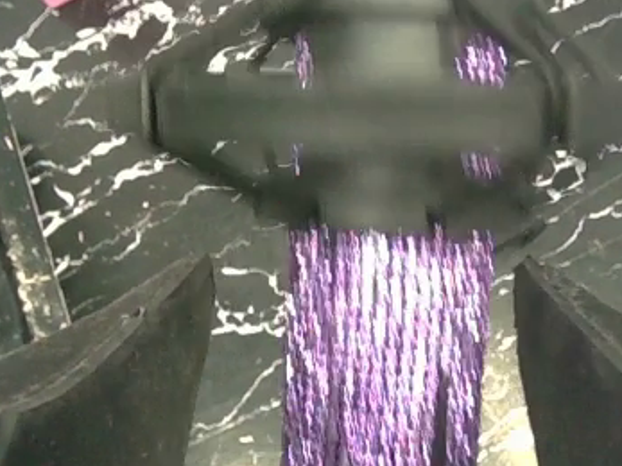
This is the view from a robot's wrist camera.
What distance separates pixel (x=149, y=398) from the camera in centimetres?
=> 11.0
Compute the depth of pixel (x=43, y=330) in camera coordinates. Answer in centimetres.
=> 54.5
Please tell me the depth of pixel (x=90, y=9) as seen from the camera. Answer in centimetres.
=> 62.4
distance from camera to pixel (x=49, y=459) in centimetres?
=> 7.7
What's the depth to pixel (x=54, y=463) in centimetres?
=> 7.9
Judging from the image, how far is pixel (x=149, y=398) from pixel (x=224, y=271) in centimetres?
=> 42.0
